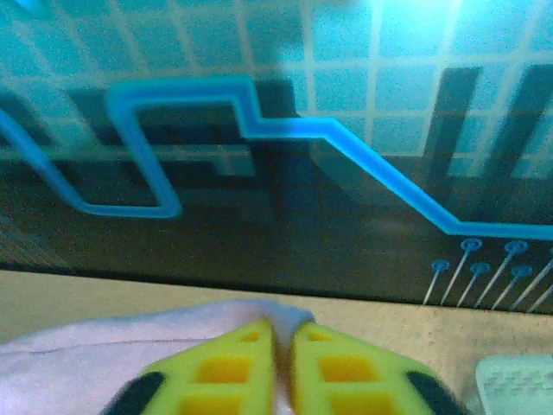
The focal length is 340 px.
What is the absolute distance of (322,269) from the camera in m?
0.381

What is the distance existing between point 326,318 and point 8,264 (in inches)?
19.79

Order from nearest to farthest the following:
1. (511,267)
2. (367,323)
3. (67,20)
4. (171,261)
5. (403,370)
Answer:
(403,370) → (67,20) → (511,267) → (367,323) → (171,261)

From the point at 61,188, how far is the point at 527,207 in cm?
42.6

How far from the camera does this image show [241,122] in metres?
0.244

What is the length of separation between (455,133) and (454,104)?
23 mm

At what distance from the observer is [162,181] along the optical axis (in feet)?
1.018

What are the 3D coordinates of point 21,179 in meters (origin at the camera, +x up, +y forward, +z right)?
(0.033, 0.347, -0.266)

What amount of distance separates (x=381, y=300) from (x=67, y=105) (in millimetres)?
379

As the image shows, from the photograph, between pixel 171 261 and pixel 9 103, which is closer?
pixel 9 103

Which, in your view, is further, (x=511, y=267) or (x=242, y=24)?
(x=511, y=267)

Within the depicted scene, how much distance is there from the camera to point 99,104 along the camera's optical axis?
0.253 metres

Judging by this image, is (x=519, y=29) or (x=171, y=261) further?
(x=171, y=261)

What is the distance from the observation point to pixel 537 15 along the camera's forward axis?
0.536 feet

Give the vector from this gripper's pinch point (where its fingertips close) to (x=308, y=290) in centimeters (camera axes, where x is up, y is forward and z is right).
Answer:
(-6.5, 33.1, 3.8)

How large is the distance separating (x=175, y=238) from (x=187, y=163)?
12.6 cm

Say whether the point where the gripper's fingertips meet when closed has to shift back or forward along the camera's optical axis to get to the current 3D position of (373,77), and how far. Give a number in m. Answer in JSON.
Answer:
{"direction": "forward", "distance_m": 0.108}

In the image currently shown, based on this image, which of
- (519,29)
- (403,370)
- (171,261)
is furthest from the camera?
(171,261)

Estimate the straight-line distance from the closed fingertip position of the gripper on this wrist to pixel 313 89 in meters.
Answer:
0.166

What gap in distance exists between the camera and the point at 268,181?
0.287 meters

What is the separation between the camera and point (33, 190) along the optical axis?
1.175ft

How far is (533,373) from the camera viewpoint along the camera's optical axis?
0.274 meters

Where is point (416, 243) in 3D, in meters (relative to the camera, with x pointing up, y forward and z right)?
(-0.030, 0.316, 0.130)

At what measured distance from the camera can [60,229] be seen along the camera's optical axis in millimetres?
413

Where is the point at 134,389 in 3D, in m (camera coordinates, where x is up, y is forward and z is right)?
(-0.032, 0.060, -0.026)

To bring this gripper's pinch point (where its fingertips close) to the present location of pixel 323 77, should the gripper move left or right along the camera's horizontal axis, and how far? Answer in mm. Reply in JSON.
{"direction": "right", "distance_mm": 27}

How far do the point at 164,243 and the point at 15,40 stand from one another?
9.18 inches
